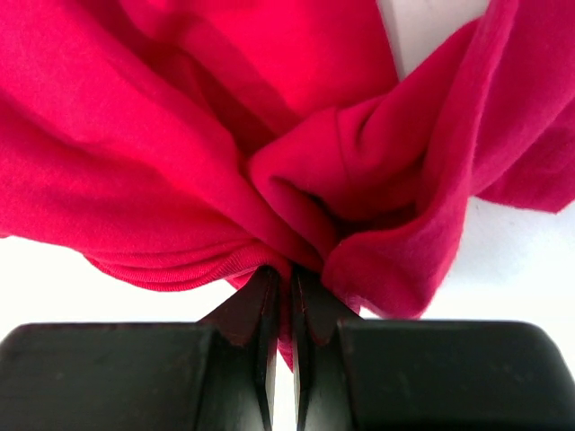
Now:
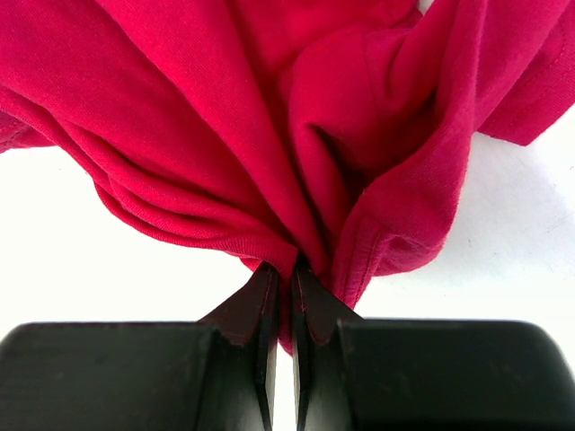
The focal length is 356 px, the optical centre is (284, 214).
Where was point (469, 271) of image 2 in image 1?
[477, 251]
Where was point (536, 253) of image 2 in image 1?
[564, 227]
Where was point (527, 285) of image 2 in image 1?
[551, 267]
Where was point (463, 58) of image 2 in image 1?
moved
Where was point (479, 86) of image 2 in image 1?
moved
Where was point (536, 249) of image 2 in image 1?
[564, 221]
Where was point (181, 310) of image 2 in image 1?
[150, 299]
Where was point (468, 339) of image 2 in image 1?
on the gripper
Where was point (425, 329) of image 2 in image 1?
on the gripper
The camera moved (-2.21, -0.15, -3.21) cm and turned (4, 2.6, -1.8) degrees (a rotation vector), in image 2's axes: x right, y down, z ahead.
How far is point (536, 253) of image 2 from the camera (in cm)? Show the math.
In image 1: (564, 227)
Lens distortion: small
Without the rotation = (564, 227) rotated by (-4, -2.6, 1.8) degrees = (539, 259)
Shift in y = 259 - 253 = 6 px, too small to triangulate
Depth by eye ~ 16.7 cm
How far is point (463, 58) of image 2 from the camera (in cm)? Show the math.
In image 1: it moved, so can't triangulate
Depth by eye ~ 9.5 cm
